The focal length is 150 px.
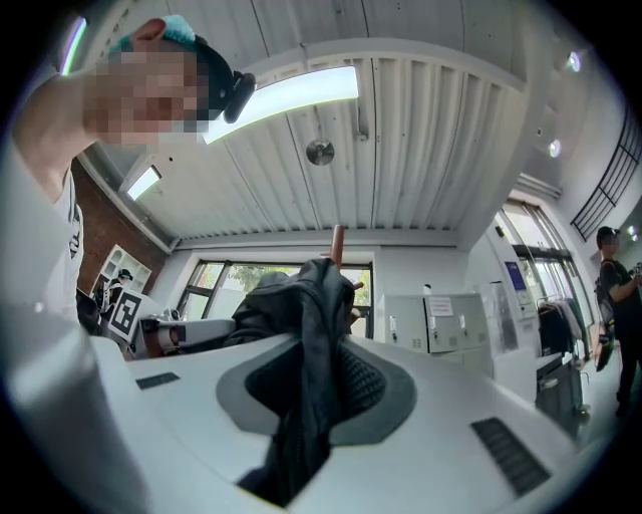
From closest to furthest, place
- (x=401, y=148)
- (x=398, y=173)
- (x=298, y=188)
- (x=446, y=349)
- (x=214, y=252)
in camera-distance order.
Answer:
(x=446, y=349)
(x=401, y=148)
(x=398, y=173)
(x=298, y=188)
(x=214, y=252)

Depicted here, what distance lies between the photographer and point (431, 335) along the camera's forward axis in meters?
0.883

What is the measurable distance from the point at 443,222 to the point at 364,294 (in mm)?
1461

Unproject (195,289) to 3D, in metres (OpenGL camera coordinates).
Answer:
(-2.609, -0.653, -2.526)

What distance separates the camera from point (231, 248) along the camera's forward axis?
8.103ft

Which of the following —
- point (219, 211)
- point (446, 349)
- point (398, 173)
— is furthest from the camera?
point (219, 211)

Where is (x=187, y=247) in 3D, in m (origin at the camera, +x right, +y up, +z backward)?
(-3.020, 0.228, -2.706)

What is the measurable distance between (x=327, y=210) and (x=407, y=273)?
4.107 ft

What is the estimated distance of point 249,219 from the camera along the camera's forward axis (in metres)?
2.159

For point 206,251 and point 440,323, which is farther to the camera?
point 206,251

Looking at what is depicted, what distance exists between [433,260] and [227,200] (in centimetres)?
290.2

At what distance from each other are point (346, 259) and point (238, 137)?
194.5 centimetres

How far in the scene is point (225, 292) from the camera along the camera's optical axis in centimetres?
234.7

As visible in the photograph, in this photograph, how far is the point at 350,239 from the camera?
1.939 metres

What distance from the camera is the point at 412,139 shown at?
101.1 centimetres

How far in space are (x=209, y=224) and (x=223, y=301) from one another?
141.7 cm

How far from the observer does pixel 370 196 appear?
1598mm

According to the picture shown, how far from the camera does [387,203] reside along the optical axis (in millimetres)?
1633

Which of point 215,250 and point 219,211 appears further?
point 215,250

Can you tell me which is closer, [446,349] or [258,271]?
[446,349]

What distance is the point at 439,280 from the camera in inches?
60.17

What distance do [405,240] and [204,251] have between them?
3597mm

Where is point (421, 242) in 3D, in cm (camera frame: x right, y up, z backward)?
(128.9, 19.9, -176.6)
